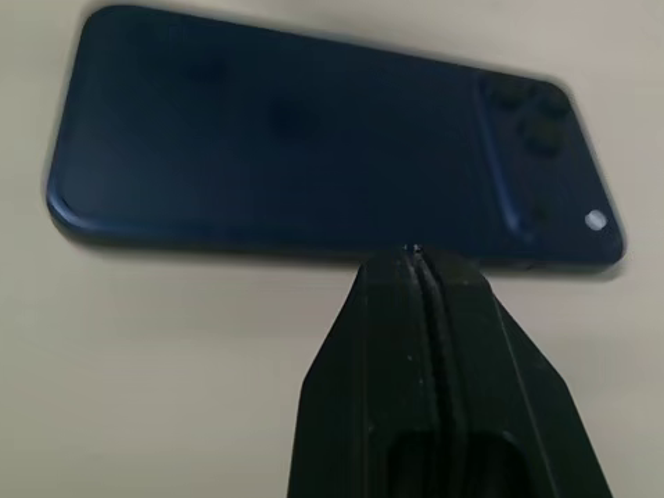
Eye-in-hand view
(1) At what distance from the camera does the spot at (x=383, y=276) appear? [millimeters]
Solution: Somewhere near 78 mm.
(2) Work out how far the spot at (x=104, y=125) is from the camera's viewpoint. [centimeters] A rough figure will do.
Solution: 14 cm, roughly.
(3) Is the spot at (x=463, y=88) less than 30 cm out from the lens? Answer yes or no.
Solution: yes
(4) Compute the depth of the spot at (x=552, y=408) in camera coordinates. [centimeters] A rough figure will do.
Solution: It's 6 cm away.
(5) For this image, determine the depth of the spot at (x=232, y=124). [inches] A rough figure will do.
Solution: It's about 6 in away.
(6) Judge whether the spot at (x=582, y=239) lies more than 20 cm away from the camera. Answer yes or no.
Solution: no
